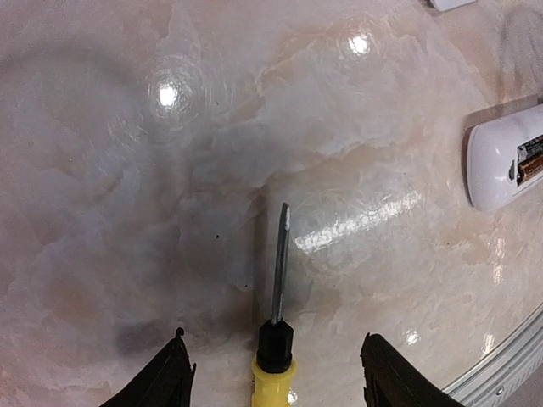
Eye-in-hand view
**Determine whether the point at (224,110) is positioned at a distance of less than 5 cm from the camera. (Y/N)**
N

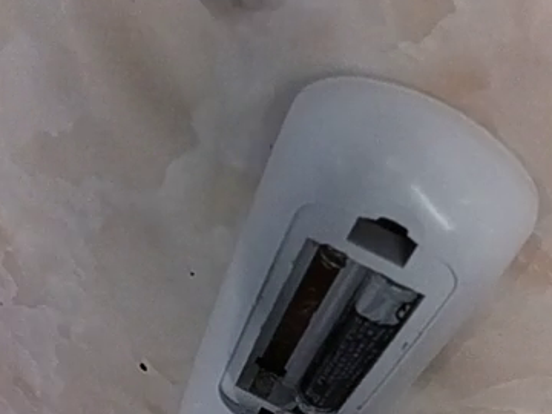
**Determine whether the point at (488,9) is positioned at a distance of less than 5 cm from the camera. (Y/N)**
N

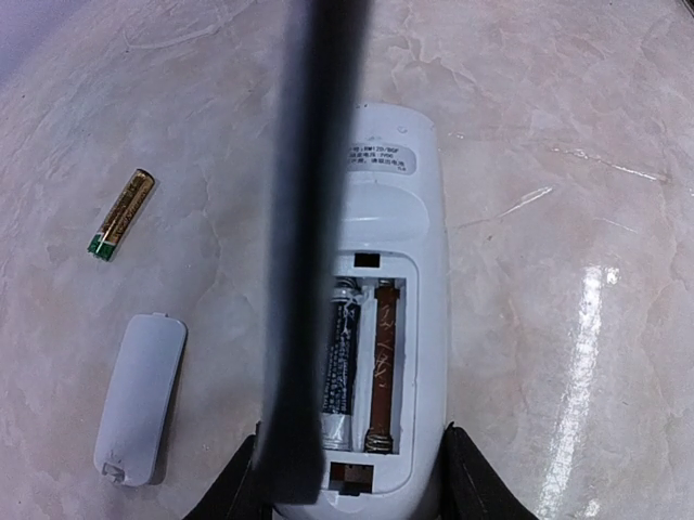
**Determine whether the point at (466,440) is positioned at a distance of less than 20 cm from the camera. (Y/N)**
Y

